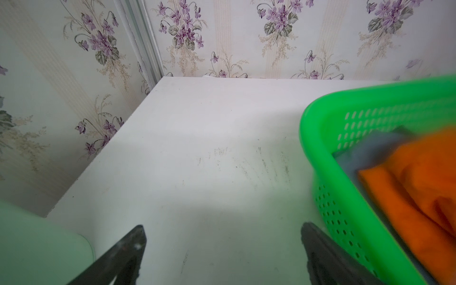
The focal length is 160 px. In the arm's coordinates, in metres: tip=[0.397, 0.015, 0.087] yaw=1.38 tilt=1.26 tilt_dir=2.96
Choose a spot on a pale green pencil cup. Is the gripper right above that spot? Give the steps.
Pale green pencil cup: at (37, 246)
Going straight down, the gripper lands at: (228, 261)
Offset right in the picture: about -0.144 m
Offset up in the picture: about 0.001 m
Picture right, in the arm's axes = (cos(yaw), sin(yaw)) = (cos(1.38), sin(1.38)) = (0.190, 0.982)
Picture up, in the arm's axes = (-sin(yaw), cos(yaw)) = (-0.982, 0.190)
Move = offset right * picture right + offset up * picture up = -0.144 * (0.190, 0.982) + 0.001 * (-0.982, 0.190) = (-0.028, -0.141) m
New position = tip + move = (0.397, 0.015) + (-0.028, -0.141) = (0.369, -0.126) m
Length of the move = sqrt((-0.028)^2 + (-0.141)^2) = 0.144 m
Lined up (within 0.02 m)? 0.144 >= 0.02, so no
